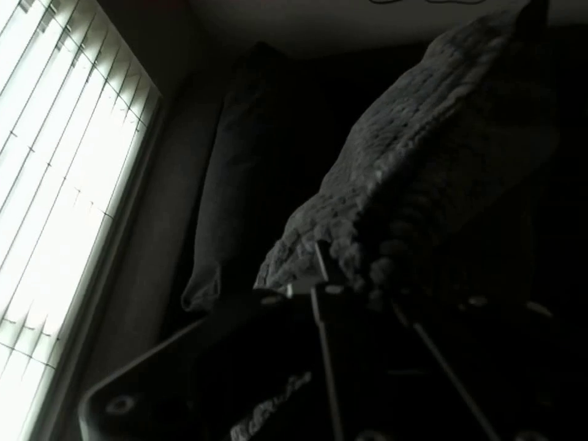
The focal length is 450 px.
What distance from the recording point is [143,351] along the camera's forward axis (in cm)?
79.6

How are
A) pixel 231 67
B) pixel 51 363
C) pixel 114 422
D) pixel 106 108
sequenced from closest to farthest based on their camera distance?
pixel 114 422 < pixel 51 363 < pixel 106 108 < pixel 231 67

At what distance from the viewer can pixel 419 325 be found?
4.15 inches

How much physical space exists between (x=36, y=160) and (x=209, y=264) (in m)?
0.356

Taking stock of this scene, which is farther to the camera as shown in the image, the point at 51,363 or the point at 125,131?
the point at 125,131

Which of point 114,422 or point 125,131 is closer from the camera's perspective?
point 114,422

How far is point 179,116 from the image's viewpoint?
1.104 metres

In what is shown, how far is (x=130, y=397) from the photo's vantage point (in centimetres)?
8.4

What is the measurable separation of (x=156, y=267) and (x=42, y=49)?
0.453 m

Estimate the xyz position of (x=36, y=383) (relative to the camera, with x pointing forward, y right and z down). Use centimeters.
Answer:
(72.9, -43.6, 27.6)

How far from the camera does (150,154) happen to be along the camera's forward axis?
1.046 metres

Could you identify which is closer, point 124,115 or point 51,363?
point 51,363

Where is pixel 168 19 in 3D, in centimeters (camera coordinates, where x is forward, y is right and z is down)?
(110.0, -31.4, -50.1)

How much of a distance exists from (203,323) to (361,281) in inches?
2.08

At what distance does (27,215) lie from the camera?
0.739m

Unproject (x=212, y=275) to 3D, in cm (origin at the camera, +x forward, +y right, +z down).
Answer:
(76.7, -14.1, 9.6)

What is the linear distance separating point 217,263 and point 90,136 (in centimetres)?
39.2

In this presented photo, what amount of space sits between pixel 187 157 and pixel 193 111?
14.7cm

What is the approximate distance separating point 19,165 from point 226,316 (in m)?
0.771

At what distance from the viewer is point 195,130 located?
105.8cm

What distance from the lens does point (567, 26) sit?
1.073 meters

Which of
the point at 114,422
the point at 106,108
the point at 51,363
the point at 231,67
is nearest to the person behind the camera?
the point at 114,422

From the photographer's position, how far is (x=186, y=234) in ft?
2.961
